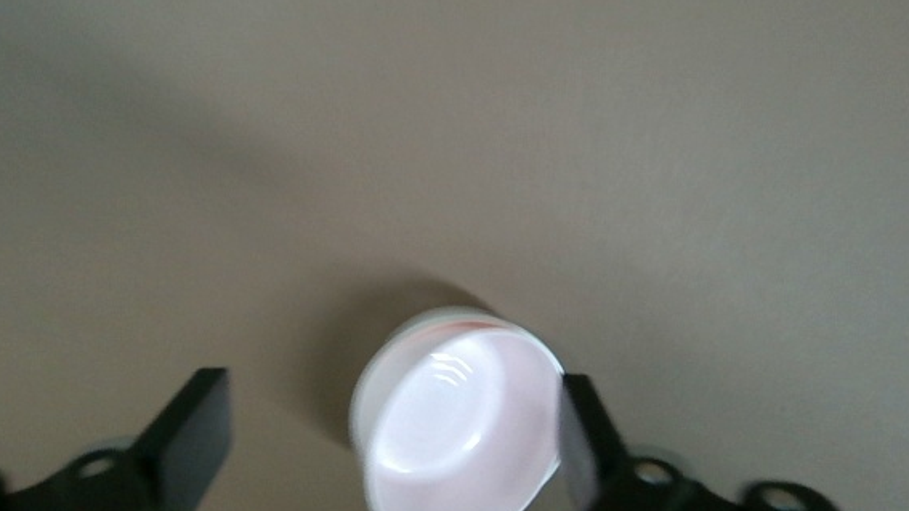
<question>The white bowl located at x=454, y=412 is on the left or the right of the end effector?</question>
<answer>Going by the photo, right.</answer>
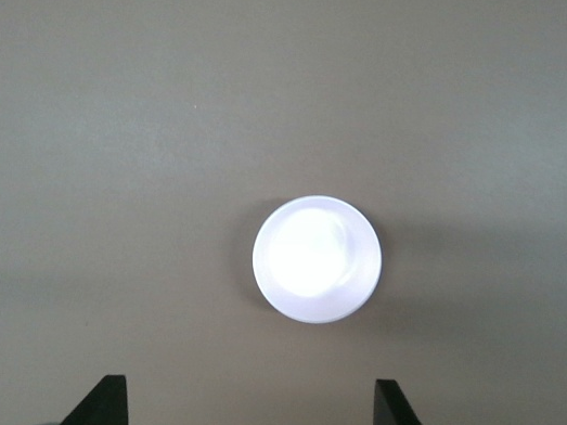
<question>The white bowl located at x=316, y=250 is on the left or the right of the end effector?</question>
<answer>Going by the photo, right.</answer>
